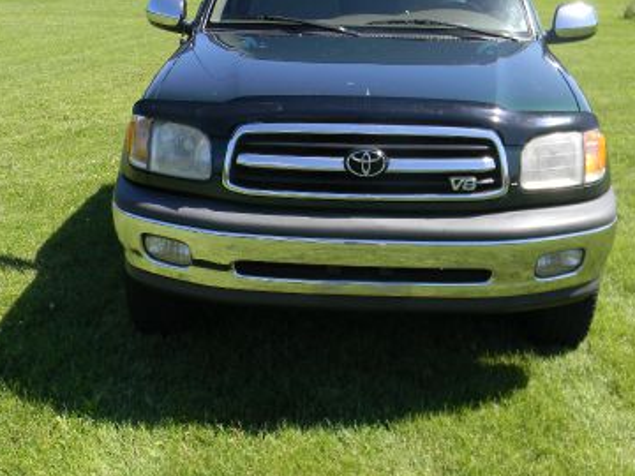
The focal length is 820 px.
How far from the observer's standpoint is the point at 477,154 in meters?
2.84

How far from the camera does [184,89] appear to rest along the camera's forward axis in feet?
10.1

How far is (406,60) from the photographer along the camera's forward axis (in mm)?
3246

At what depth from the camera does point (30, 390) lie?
3.20 m

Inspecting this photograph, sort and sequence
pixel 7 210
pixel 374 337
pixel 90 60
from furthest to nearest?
1. pixel 90 60
2. pixel 7 210
3. pixel 374 337

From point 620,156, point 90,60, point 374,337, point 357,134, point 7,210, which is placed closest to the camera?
point 357,134

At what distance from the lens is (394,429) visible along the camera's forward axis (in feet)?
9.73

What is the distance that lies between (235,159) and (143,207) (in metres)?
0.39

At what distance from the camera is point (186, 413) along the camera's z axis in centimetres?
307

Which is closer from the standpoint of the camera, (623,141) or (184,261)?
(184,261)

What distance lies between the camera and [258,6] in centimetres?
403

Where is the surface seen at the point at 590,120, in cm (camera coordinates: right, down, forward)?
(102, -44, 301)

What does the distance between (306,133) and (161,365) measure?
1.21 m

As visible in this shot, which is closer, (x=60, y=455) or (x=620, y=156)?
(x=60, y=455)

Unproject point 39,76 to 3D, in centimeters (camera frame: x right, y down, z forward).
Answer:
(-358, -209, 1071)

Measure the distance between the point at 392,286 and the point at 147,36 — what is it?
14154mm

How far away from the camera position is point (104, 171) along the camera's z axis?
6114 mm

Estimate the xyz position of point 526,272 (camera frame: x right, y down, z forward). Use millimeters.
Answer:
(728, 119, 2841)

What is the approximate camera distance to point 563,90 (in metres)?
3.13

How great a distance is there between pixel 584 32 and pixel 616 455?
222 cm

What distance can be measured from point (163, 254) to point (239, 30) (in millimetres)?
1350

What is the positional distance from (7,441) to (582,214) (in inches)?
84.6
